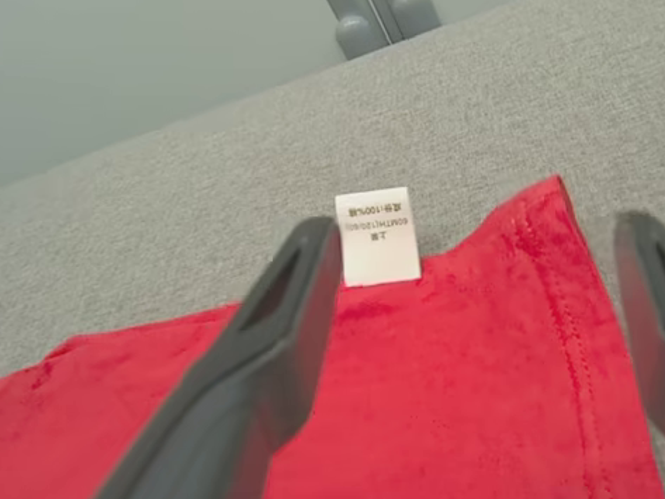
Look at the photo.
Which of the point at <374, 267> or the point at <96, 221> is the shorter distance from the camera?
a) the point at <96, 221>
b) the point at <374, 267>
Answer:
b
Does the point at <599, 374> fall at a range of less than 15 inches from the camera?
a) No
b) Yes
Answer:
b
Okay, the point at <250, 364> versus the point at <179, 63>: which one's closer to the camera?
a) the point at <179, 63>
b) the point at <250, 364>
Answer:
b
Quick one: depth of the point at <2, 460>?
a) 16.6 inches
b) 10.6 inches
c) 6.7 inches
d) 4.3 inches
Answer:
b
Work out how far the point at <454, 201> is from the camera's viewpoint.
a) 27.8 inches
b) 16.8 inches
c) 10.1 inches
d) 6.1 inches
Answer:
c
How far does the point at <250, 364> sit from the point at <96, 221>?
a) 11.8 inches
b) 1.2 inches
c) 5.5 inches
d) 2.6 inches
Answer:
a
